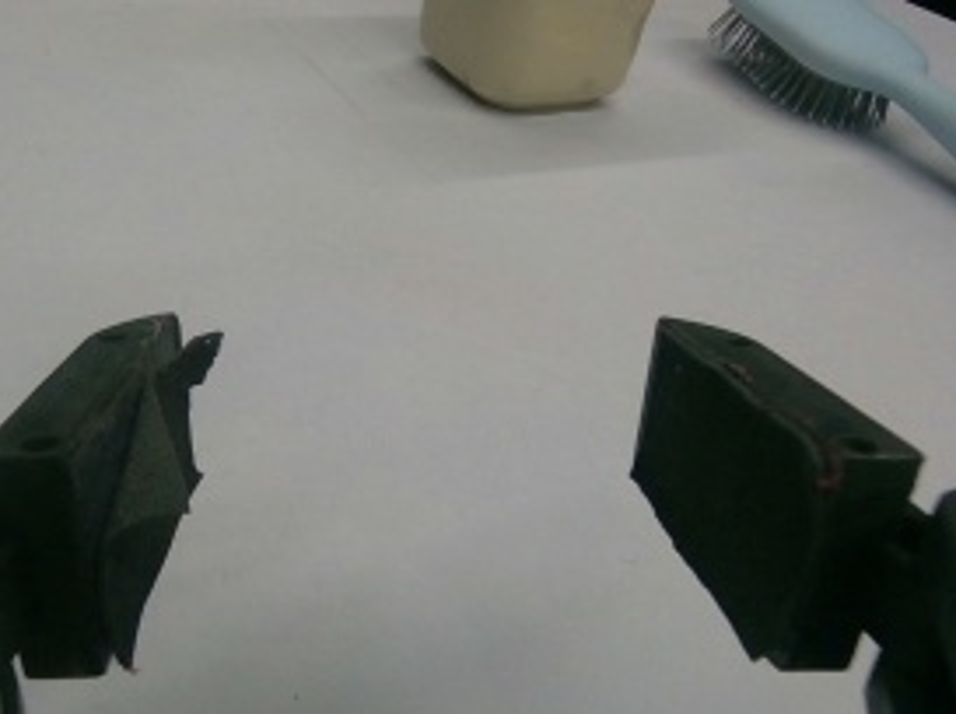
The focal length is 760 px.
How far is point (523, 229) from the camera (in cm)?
26.4
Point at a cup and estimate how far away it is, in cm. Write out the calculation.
Location: (534, 43)
Edges: (428, 56), (632, 56)
Apparent size = 632 − 428 = 204 px
Actual size ≈ 8.9 cm
Distance = focal length × actual size ÷ apparent size = 760 × 8.9 ÷ 204 = 33.2 cm
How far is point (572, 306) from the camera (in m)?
0.234
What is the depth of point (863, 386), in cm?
22.3
